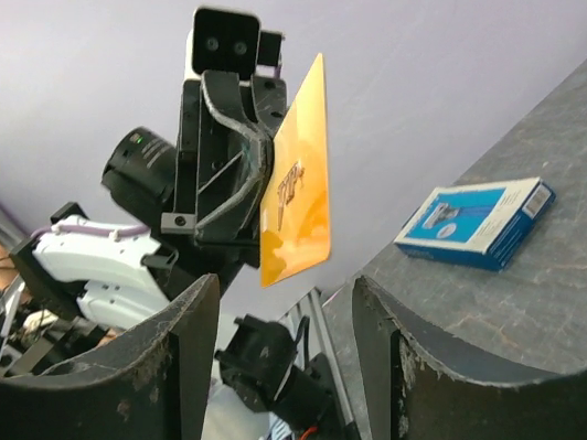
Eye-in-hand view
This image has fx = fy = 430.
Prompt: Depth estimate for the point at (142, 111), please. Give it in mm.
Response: about 714 mm

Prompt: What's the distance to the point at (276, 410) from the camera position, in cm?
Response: about 48.7 cm

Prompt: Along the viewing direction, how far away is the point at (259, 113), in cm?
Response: about 23.2 cm

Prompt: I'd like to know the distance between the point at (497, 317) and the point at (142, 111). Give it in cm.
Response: about 60.1 cm

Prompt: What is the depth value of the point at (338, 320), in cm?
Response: about 66.5 cm

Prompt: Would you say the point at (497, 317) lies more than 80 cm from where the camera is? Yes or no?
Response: no

